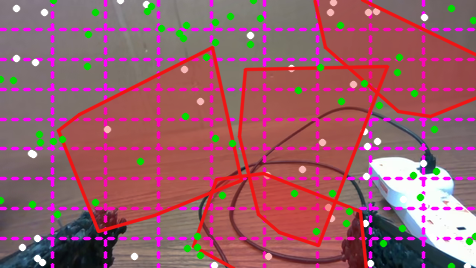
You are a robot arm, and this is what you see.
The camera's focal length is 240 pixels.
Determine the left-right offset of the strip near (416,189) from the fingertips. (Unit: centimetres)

About 20.1 cm right.

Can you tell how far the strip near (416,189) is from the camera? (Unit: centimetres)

I'd say 26.6 cm.

